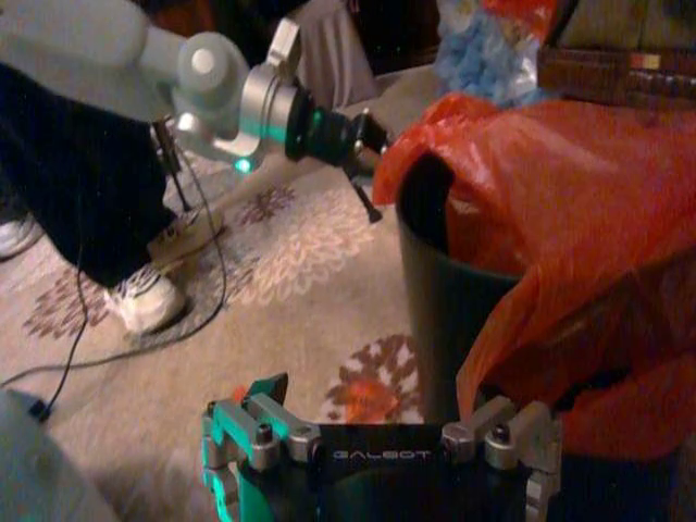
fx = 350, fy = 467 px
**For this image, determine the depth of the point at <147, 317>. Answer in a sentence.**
As far as I can tell, the point at <147, 317> is 78.6 centimetres from the camera.

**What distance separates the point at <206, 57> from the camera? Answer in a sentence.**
The point at <206, 57> is at a depth of 39.8 centimetres.

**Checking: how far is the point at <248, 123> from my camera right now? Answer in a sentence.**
The point at <248, 123> has a depth from the camera of 42.5 centimetres.

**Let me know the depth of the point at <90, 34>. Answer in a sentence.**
The point at <90, 34> has a depth from the camera of 38.0 centimetres.

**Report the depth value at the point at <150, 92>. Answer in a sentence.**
Seen from the camera, the point at <150, 92> lies at a depth of 41.1 centimetres.

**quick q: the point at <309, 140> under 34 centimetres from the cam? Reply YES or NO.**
NO

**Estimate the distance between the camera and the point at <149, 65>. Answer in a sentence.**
The depth at the point at <149, 65> is 39.3 centimetres.

